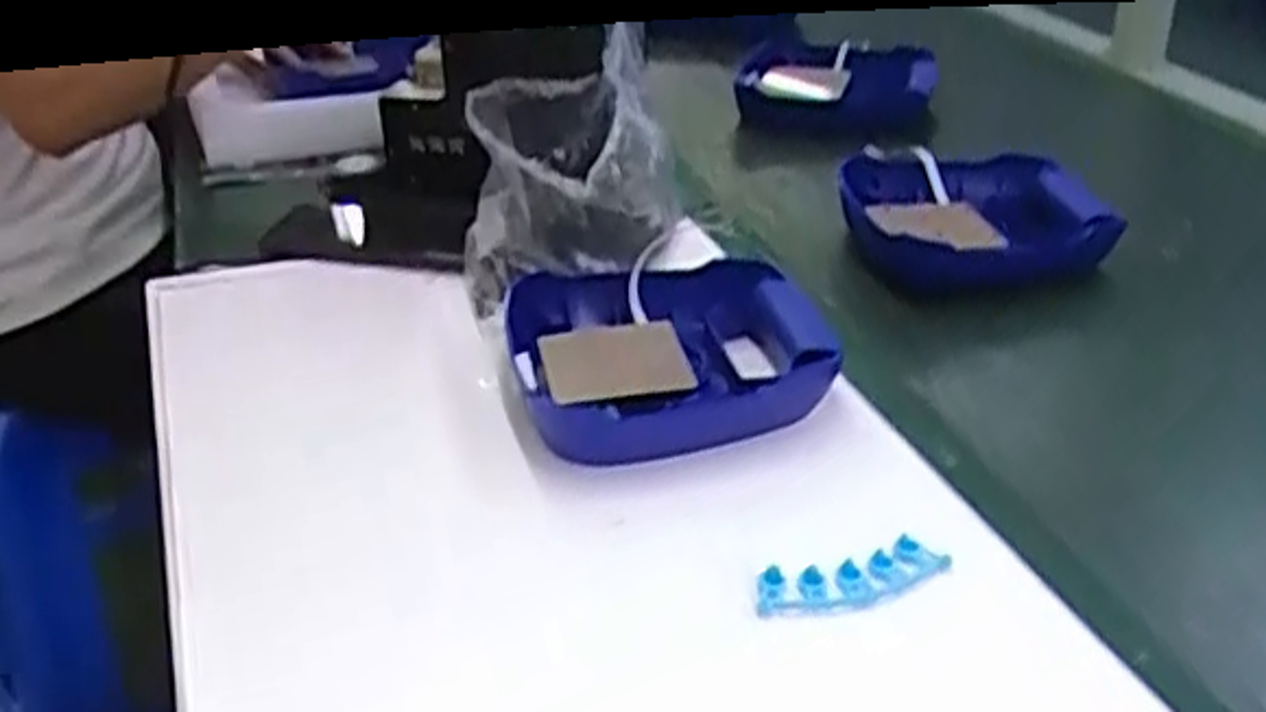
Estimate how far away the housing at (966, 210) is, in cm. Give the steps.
Edges: (843, 215), (1127, 224)
True size ≈ 21.4 cm
Size in the image = √((1127 − 843)² + (224 − 215)²) = 284 px
Focal length ≈ 1260 px
Distance = focal length × true size ÷ size in the image = 1260 × 21.4 ÷ 284 = 94.9 cm
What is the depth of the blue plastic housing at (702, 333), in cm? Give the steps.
Edges: (514, 371), (839, 348)
True size ≈ 19.9 cm
Size in the image = √((839 − 514)² + (371 − 348)²) = 326 px
Distance = focal length × true size ÷ size in the image = 1260 × 19.9 ÷ 326 = 76.9 cm
